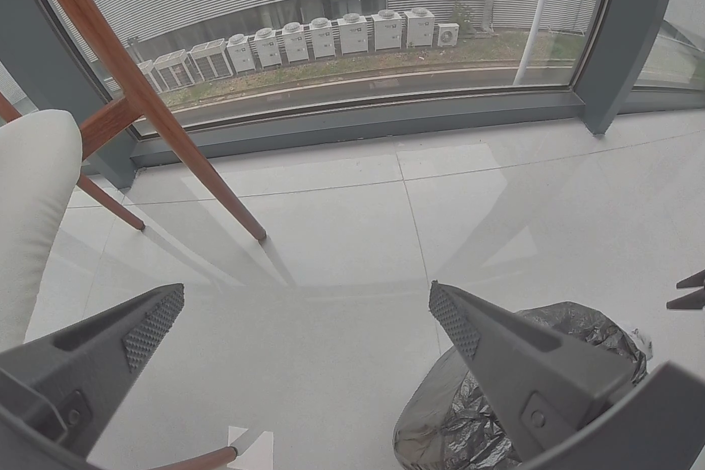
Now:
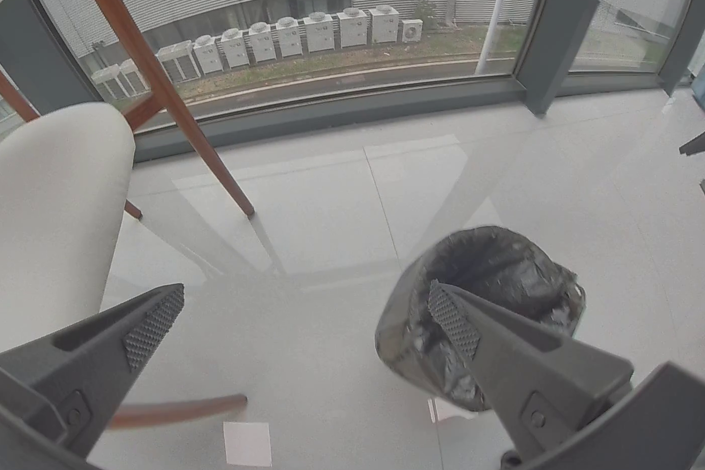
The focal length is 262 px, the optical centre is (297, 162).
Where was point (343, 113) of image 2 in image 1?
[378, 123]
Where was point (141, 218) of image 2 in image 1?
[143, 229]
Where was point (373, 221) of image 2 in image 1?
[406, 260]
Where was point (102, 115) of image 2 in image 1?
[47, 129]
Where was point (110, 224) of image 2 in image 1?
[10, 305]
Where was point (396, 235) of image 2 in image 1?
[433, 279]
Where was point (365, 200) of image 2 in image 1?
[399, 232]
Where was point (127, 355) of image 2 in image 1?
on the gripper
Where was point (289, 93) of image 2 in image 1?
[316, 97]
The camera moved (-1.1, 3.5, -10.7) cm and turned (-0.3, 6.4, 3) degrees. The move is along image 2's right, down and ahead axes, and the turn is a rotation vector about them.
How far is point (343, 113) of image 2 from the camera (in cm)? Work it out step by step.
In image 1: (378, 123)
Lens distortion: small
With the camera's turn undone = (378, 123) rotated by (0.3, -6.4, -3) degrees = (345, 119)
Parallax in y = 119 - 113 = 6 px, too small to triangulate
Depth ≈ 74.5 cm
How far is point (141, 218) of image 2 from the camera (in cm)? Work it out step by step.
In image 1: (143, 229)
Lens distortion: too large to triangulate
Depth ≈ 66.2 cm
